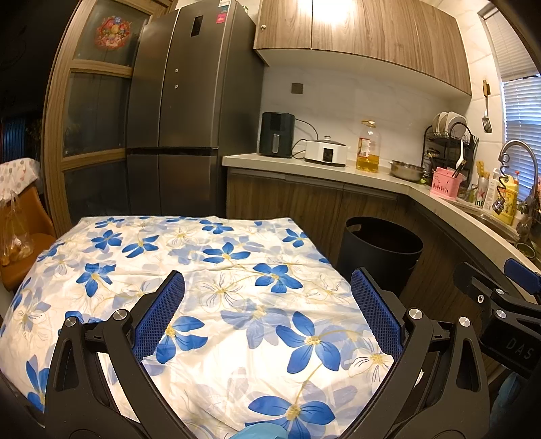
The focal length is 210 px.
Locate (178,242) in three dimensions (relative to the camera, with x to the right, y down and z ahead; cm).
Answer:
(-21.5, 6.6, 45.6)

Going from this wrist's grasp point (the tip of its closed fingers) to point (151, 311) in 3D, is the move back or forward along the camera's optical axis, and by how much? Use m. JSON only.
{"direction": "back", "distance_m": 0.058}

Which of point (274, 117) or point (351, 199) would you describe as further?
point (274, 117)

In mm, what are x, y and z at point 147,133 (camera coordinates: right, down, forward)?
(-714, -482, 1001)

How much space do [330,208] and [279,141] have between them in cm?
54.7

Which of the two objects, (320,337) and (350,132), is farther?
(350,132)

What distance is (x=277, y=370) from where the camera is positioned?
8.28 inches

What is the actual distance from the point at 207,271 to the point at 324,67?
1548 millimetres

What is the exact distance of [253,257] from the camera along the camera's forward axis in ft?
1.434

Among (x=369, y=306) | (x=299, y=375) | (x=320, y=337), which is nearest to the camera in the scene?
(x=369, y=306)

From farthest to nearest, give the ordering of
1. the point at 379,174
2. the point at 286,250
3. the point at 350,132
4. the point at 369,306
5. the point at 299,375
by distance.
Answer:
the point at 350,132 > the point at 379,174 > the point at 286,250 > the point at 299,375 > the point at 369,306

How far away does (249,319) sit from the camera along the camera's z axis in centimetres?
28.0

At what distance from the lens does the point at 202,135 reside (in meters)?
0.924

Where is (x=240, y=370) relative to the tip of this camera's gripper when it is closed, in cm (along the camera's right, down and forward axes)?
(-3.5, 16.1, 7.1)

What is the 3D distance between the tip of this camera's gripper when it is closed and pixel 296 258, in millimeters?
355

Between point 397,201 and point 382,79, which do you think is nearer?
point 397,201

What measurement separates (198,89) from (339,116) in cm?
100.2

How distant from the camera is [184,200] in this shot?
3.499 feet

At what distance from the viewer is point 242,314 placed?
0.941 ft

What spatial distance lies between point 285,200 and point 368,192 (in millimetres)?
430

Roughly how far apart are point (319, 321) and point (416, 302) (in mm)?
605

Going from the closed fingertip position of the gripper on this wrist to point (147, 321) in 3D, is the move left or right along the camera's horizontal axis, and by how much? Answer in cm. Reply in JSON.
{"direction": "left", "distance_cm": 5.1}

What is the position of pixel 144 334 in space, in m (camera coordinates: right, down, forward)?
(-0.051, 0.049, 0.063)

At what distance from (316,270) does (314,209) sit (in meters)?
0.634

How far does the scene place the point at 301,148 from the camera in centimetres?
140.9

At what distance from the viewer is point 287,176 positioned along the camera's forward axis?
40.13 inches

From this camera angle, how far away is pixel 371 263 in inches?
15.70
